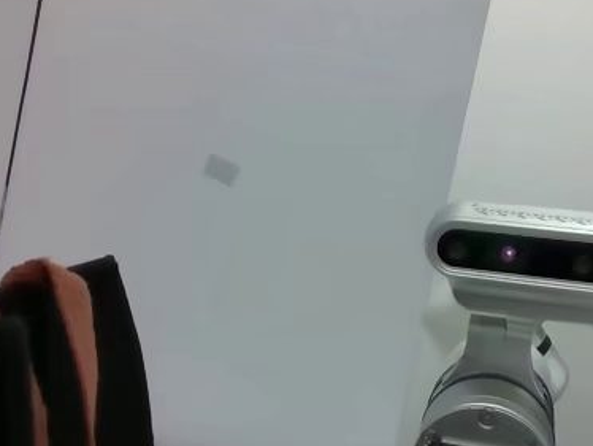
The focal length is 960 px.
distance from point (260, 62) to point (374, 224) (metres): 0.174
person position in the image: Not in the image.
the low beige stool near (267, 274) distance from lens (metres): Can't see any low beige stool.
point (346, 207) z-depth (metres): 0.851
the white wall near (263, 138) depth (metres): 0.857
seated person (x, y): Not visible.
